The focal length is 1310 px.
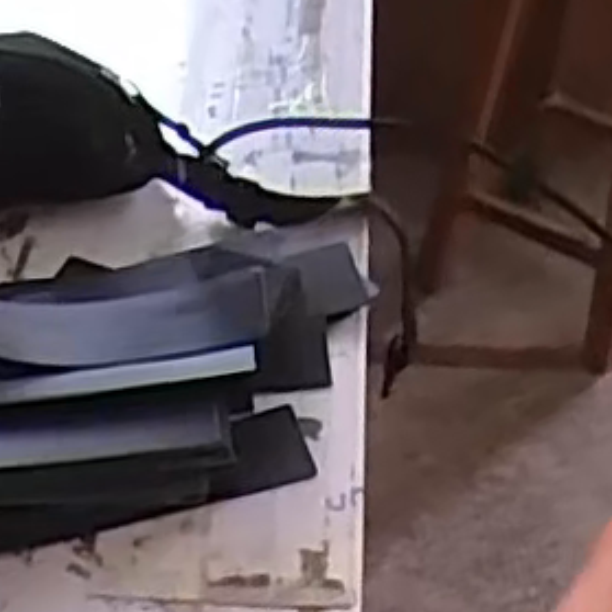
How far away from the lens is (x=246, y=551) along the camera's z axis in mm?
634

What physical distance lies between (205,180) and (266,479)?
203 millimetres

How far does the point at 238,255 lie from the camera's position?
0.720 m

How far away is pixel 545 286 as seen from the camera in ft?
6.221

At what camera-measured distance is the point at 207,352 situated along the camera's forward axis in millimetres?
671

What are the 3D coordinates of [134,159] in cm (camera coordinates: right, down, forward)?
(-10.2, -8.8, 78.2)

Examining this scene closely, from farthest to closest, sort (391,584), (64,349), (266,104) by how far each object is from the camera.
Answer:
(391,584) → (266,104) → (64,349)

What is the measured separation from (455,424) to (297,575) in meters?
1.089

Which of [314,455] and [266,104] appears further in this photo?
[266,104]

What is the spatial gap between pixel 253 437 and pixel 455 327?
1.194 m

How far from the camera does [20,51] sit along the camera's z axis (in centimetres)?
78.4

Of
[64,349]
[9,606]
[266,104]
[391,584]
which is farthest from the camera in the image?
[391,584]

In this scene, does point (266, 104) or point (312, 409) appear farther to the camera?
point (266, 104)

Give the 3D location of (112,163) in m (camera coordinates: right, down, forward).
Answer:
(-0.116, -0.085, 0.783)

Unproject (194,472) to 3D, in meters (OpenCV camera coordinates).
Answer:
(-0.054, 0.080, 0.628)

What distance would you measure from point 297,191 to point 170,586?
0.951 feet

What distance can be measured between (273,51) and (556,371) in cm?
94.4

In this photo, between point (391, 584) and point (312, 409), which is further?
point (391, 584)

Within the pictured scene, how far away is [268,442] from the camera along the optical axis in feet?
2.228

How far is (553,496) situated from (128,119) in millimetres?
933

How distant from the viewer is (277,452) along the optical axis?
671 millimetres

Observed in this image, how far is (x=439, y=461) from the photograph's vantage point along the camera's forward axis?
1655mm

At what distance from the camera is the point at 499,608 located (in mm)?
1486
